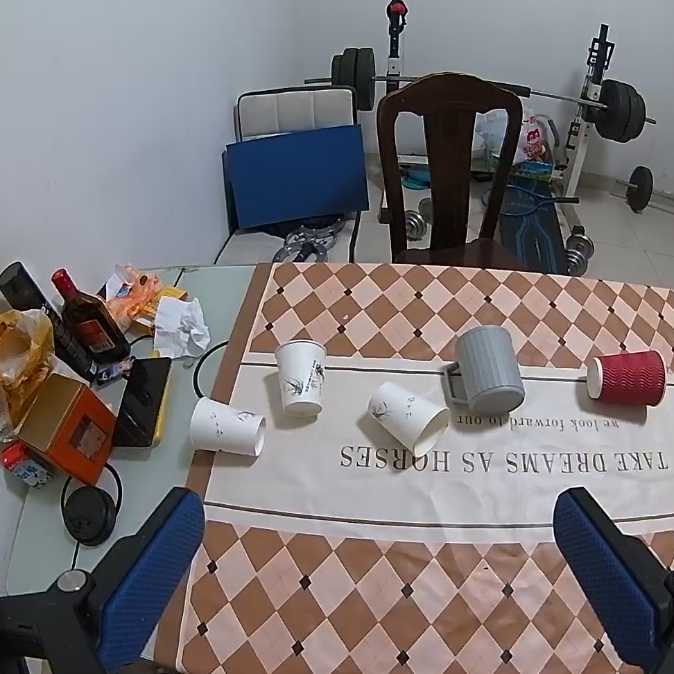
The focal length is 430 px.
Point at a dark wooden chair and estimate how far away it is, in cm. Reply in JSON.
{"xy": [450, 166], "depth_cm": 112.3}
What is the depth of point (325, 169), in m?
1.27
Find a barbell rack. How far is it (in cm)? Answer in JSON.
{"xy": [595, 97], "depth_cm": 161.1}
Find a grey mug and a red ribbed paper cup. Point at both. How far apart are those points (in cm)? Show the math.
Grey mug: at (488, 367), depth ≈ 55.2 cm
Red ribbed paper cup: at (627, 379), depth ≈ 55.2 cm
Difference in the image plane ≈ 22.2 cm
Depth difference = 55.2 − 55.2 = 0.0 cm
Straight-line distance = √(difference in the image plane² + depth difference²) = √(22.2² + 0.0²) = 22.2 cm
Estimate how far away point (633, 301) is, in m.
0.73
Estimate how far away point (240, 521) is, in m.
0.51
